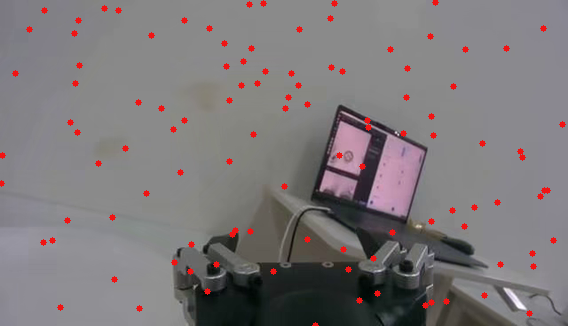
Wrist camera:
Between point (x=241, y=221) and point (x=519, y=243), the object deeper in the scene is point (x=519, y=243).
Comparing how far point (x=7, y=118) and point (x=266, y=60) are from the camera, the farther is point (x=266, y=60).
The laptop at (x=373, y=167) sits 833 millimeters from the camera.
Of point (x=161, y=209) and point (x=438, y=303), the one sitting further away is point (x=438, y=303).
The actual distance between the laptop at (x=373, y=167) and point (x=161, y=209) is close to 571 millimeters.
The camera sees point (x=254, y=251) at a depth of 808 millimeters.
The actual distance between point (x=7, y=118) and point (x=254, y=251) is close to 608 millimeters.
